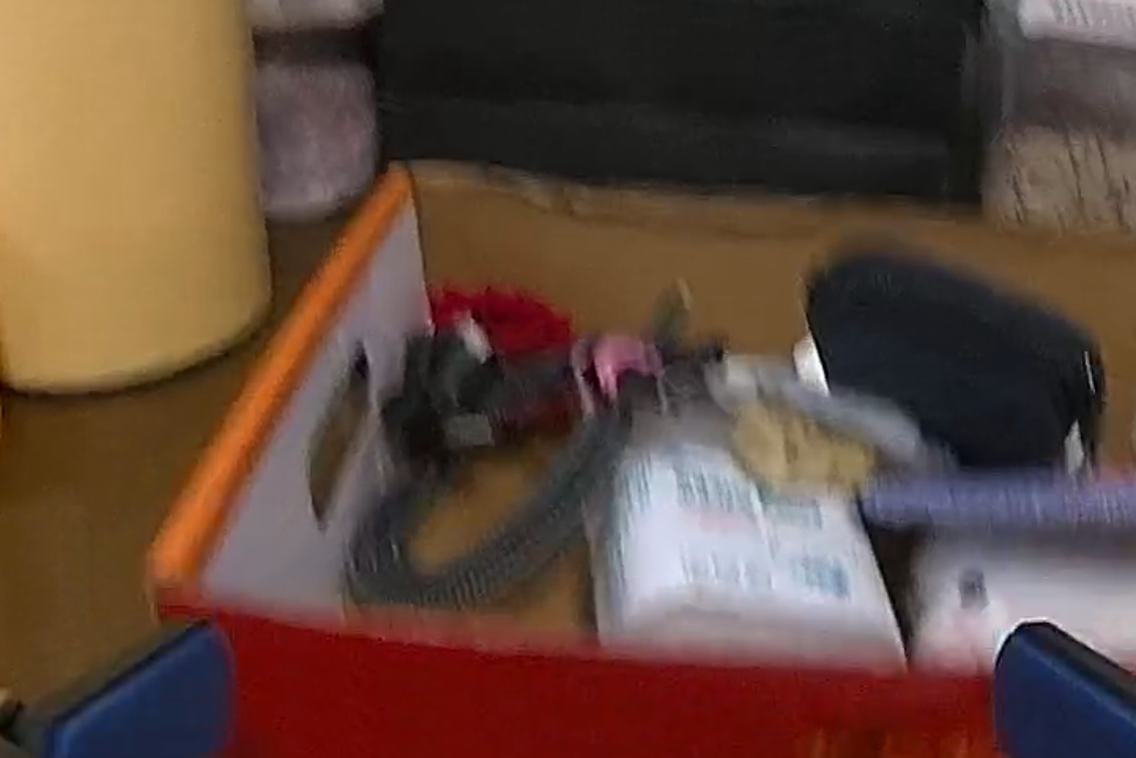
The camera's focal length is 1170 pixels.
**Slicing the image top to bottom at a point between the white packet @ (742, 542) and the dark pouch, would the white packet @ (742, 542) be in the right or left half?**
left

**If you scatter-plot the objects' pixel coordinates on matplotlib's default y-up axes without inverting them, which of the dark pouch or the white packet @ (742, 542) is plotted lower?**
the dark pouch

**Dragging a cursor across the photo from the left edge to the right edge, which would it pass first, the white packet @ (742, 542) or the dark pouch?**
the white packet

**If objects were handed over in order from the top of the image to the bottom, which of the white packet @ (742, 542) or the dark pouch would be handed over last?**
the white packet

